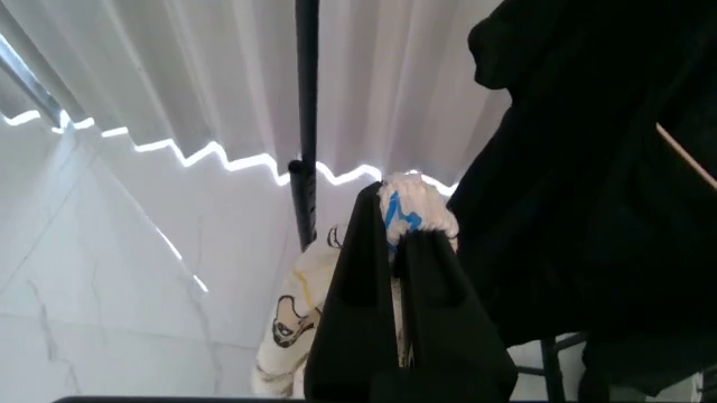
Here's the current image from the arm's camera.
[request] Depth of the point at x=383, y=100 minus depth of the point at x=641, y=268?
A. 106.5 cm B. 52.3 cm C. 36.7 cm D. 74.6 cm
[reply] D.
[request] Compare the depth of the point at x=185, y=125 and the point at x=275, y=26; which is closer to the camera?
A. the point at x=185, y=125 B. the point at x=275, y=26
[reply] B.
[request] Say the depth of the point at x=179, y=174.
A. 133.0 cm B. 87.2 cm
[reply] A.
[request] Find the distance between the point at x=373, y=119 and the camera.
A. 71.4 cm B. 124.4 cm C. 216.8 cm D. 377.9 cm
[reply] B.
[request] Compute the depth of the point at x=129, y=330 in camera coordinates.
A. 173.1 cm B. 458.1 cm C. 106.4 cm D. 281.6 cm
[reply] C.
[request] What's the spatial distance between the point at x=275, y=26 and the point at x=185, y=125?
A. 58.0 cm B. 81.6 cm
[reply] A.
